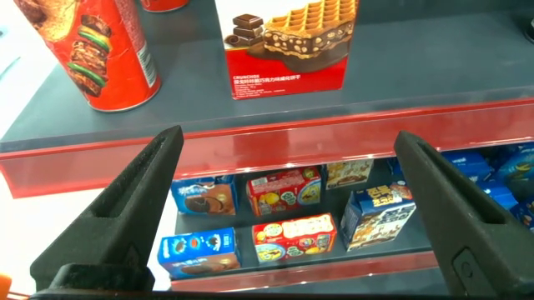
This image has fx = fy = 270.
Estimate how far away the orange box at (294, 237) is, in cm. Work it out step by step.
Actual span ≈ 14.0 cm
Opposite edges: (254, 244), (336, 231)
Span in pixels = √((336 - 254)² + (244 - 231)²) = 83 px
Depth = focal length · actual span / span in pixels = 270 · 14.0 / 83 = 45.5 cm
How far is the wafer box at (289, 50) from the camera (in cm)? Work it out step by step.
Actual span ≈ 8.9 cm
Opposite edges: (225, 50), (349, 50)
Span in pixels = 349 - 225 = 124 px
Depth = focal length · actual span / span in pixels = 270 · 8.9 / 124 = 19.4 cm
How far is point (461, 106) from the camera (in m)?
0.21
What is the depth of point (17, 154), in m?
0.20
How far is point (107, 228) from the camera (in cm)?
7.4
